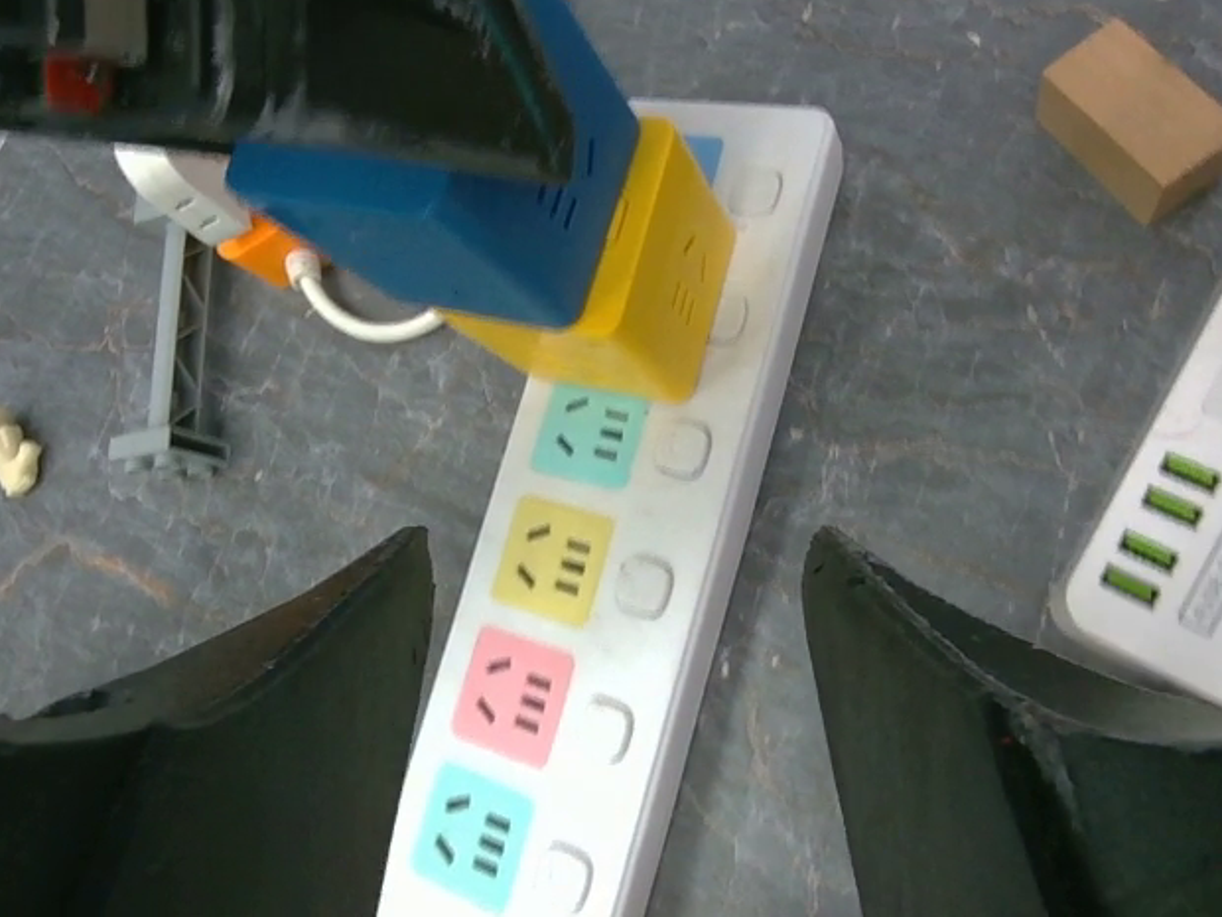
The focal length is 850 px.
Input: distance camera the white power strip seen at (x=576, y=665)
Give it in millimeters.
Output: 249 mm
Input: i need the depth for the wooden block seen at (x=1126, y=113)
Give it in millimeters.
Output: 234 mm
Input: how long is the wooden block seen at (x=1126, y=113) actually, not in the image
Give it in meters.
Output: 0.054 m
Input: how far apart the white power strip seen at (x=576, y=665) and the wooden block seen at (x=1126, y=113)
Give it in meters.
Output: 0.219 m
